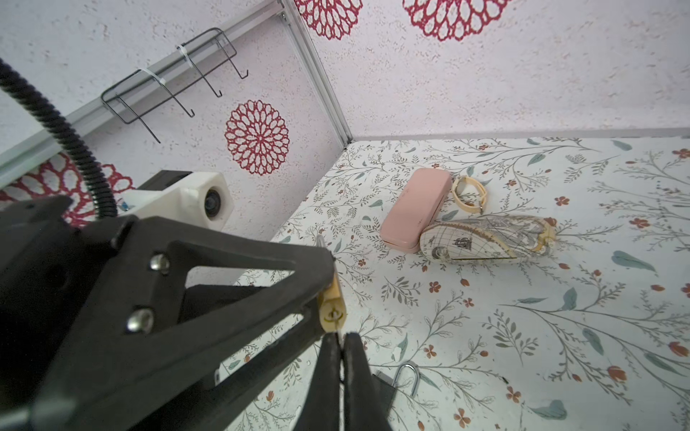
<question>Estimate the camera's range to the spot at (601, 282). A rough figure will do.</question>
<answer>approx. 0.26 m</answer>
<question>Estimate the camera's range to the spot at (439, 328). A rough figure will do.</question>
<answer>approx. 0.30 m</answer>
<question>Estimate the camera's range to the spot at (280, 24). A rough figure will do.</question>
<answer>approx. 0.60 m</answer>
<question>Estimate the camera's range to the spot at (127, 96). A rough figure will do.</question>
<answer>approx. 0.40 m</answer>
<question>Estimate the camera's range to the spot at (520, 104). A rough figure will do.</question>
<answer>approx. 0.46 m</answer>
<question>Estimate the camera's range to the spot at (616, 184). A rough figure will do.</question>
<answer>approx. 0.32 m</answer>
